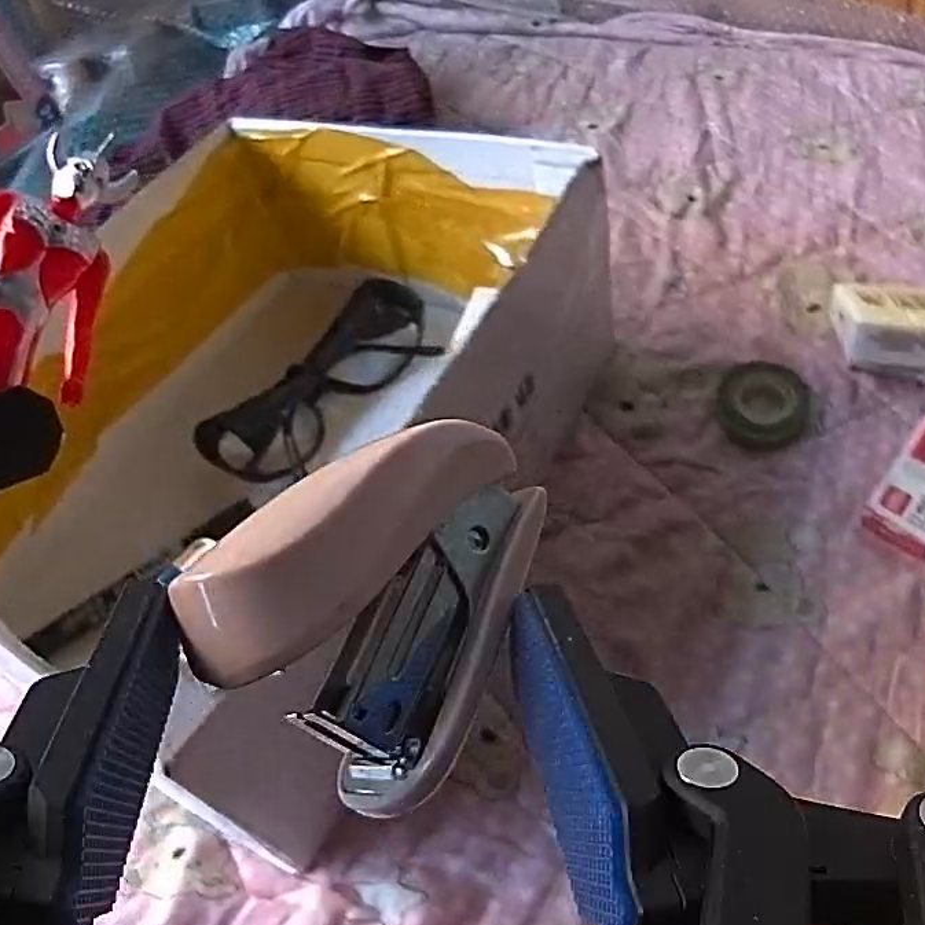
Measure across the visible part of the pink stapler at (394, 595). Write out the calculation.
Actual size ≈ 4.1 cm
Edge pixels: (278, 494), (489, 678)
Apparent size = √((489 - 278)² + (678 - 494)²) = 280 px
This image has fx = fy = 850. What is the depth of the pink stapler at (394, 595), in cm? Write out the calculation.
Distance from the camera = focal length · actual size / apparent size = 850 · 4.1 / 280 = 12.4 cm
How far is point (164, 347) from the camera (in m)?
0.478
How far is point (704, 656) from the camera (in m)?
0.303
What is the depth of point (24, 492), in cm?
41.7
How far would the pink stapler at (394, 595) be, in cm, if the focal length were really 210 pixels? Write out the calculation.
Distance from the camera = focal length · actual size / apparent size = 210 · 4.1 / 280 = 3.1 cm
